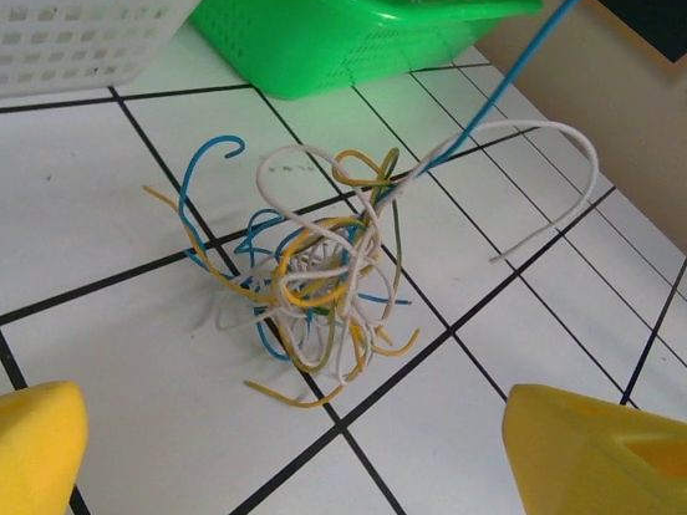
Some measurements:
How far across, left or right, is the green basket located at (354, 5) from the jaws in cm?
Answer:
3 centimeters to the right
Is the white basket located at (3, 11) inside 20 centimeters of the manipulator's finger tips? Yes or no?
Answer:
yes
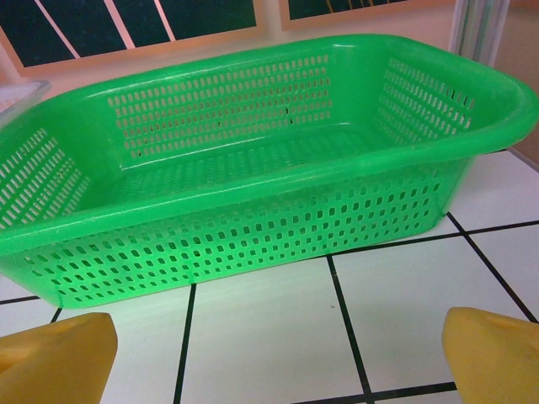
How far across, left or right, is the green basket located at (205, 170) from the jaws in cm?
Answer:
7 centimeters to the left
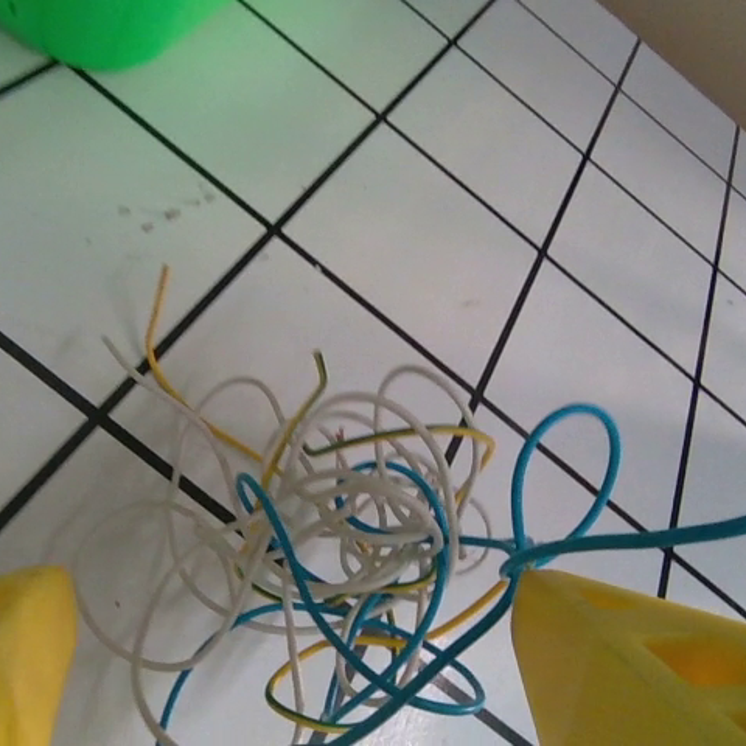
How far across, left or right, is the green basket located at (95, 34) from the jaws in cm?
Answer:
7 centimeters to the left
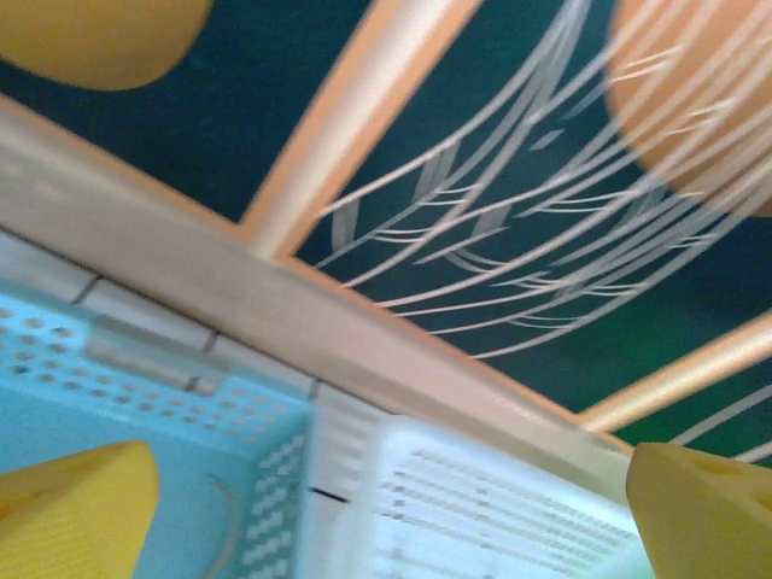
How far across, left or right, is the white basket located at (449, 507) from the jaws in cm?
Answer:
5 centimeters to the right
